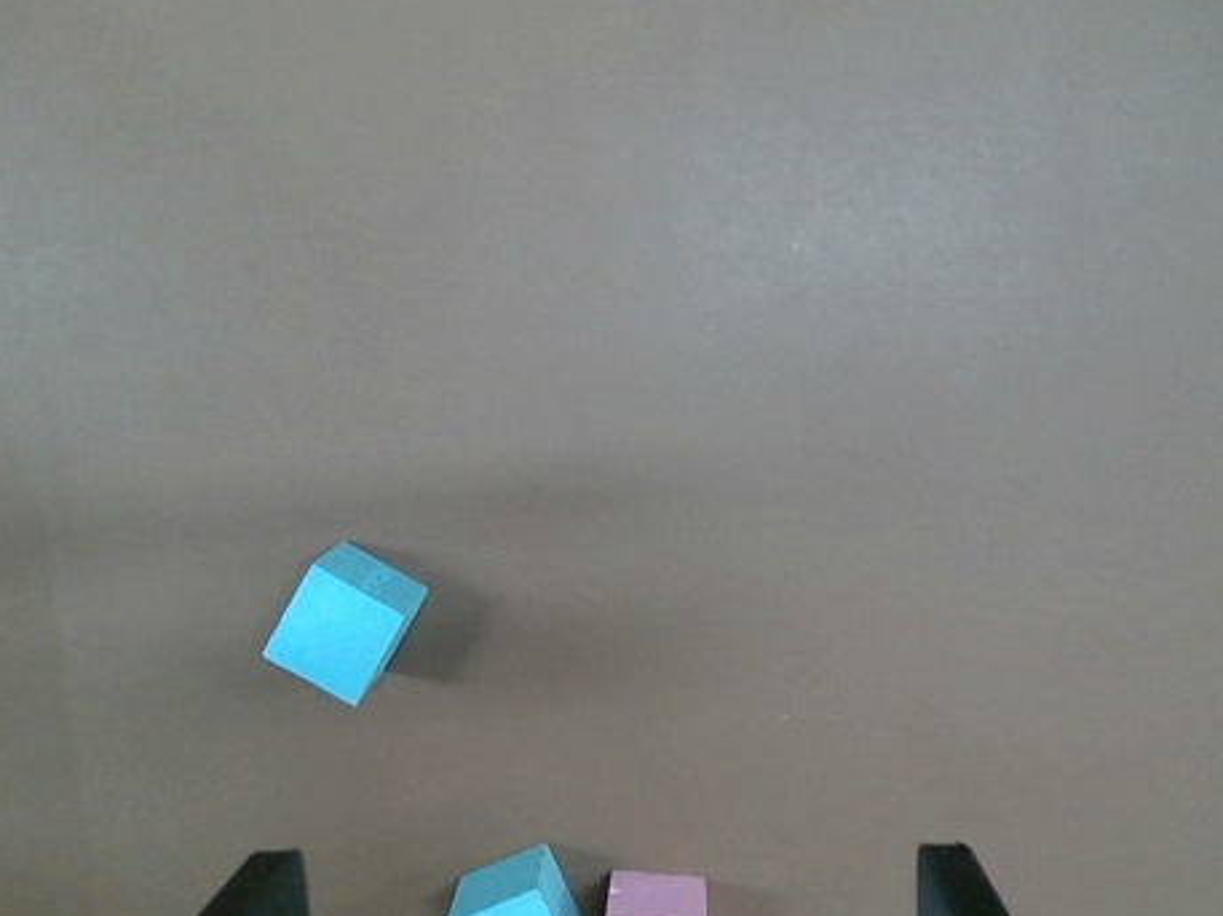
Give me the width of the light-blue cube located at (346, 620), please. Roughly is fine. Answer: 6 cm.
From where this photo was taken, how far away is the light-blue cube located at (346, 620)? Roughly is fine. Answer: 56 cm.
